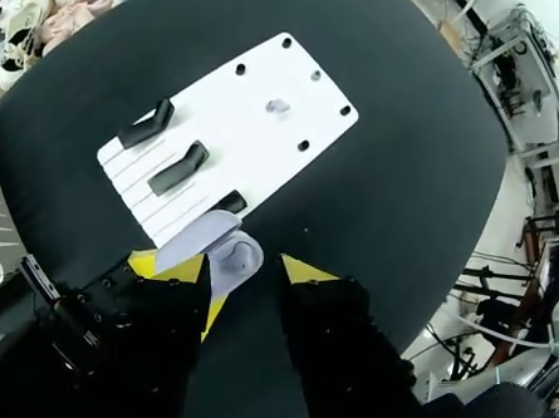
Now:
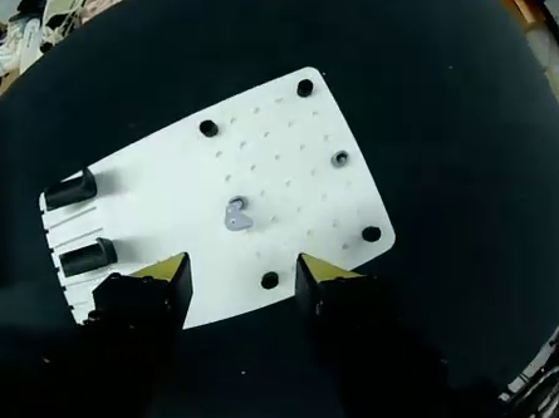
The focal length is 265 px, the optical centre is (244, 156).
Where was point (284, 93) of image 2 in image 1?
[276, 46]
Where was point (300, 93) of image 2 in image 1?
[284, 46]
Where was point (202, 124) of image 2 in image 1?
[238, 67]
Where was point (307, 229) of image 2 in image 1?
[311, 113]
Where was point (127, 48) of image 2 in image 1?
[152, 31]
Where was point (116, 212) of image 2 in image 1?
[186, 136]
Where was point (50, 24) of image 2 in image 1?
[14, 40]
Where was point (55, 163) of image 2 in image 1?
[107, 123]
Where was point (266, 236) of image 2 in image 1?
[292, 121]
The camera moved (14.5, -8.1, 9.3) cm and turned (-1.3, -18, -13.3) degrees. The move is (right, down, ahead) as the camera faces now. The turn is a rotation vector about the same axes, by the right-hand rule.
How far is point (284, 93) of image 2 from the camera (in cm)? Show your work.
Match in image 1: (276, 46)
Lens distortion: too large to triangulate
Depth ≈ 20.5 cm
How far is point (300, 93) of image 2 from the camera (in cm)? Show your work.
Match in image 1: (284, 46)
Lens distortion: too large to triangulate
Depth ≈ 19.8 cm
